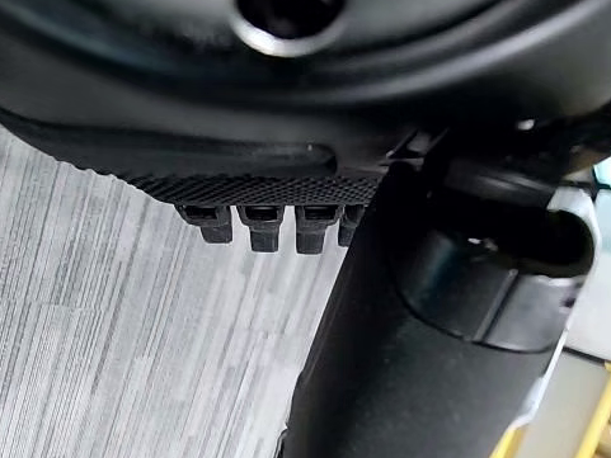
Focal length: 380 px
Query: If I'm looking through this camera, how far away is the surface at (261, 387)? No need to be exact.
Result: 108 cm
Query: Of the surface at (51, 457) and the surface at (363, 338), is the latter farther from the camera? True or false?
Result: false
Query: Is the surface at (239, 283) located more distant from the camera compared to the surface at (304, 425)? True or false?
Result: true
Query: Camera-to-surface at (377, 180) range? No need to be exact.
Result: 9 cm
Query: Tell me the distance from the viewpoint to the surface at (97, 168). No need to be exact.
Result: 8 cm
